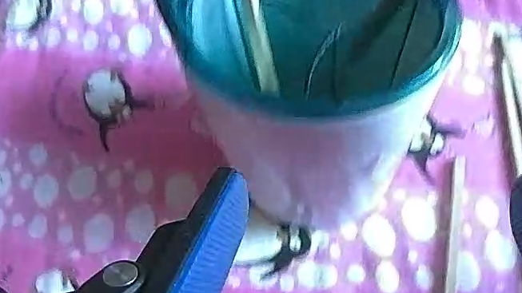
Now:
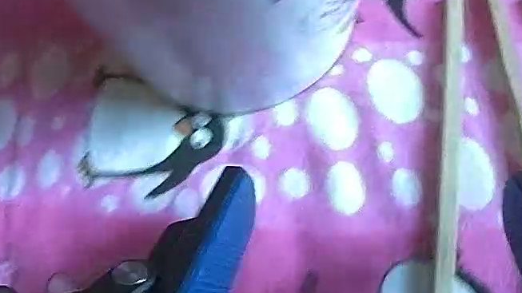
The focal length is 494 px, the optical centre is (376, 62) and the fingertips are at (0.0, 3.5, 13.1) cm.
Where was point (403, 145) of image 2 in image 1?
[423, 253]
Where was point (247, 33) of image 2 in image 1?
[329, 175]
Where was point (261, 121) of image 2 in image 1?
[334, 235]
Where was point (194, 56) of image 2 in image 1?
[294, 187]
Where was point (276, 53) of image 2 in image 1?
[347, 190]
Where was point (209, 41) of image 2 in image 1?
[304, 177]
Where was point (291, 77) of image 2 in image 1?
[354, 207]
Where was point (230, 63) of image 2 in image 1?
[316, 193]
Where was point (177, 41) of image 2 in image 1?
[283, 176]
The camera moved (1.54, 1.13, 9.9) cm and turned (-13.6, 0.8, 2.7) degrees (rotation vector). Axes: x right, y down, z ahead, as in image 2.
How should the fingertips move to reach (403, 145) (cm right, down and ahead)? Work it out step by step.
Same point in image 1: (423, 253)
Lens distortion: too large to triangulate
Depth ≈ 15.7 cm
Right of the camera = (x - centre x) · depth / focal length = (403 - 376) · 15.7 / 494 = 0.9 cm
Down from the camera = (y - centre y) · depth / focal length = (145 - 62) · 15.7 / 494 = 2.6 cm
From the fingertips = (right, down, depth) - fingertips = (0.9, 2.6, 15.7) - (0.0, 3.5, 13.1) = (0.9, -0.9, 2.6) cm
Would closing now pinch that exact spot? no
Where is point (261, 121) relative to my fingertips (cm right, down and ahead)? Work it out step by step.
Same point in image 1: (334, 235)
Lens distortion: small
Without the rotation = (334, 235) rotated by (13.6, -0.8, -2.7) degrees = (334, 113)
Disparity in x = 334 - 261 = 73 px
Pixels from centre = 334 - 376 = -42 px
Depth = (focal length · move right - pixels from centre · move ahead) / disparity = (494 · 1.54 - (-42) · 9.9) / 73 = (760.76 - (-415.8)) / 73 = 1176.56 / 73 = 16.1 cm
Right of the camera = (x - centre x) · depth / focal length = (261 - 376) · 16.1 / 494 = -3.7 cm
Down from the camera = (y - centre y) · depth / focal length = (121 - 62) · 16.1 / 494 = 1.9 cm
From the fingertips = (right, down, depth) - fingertips = (-3.7, 1.9, 16.1) - (0.0, 3.5, 13.1) = (-3.7, -1.6, 3.0) cm
Would closing now pinch that exact spot? no
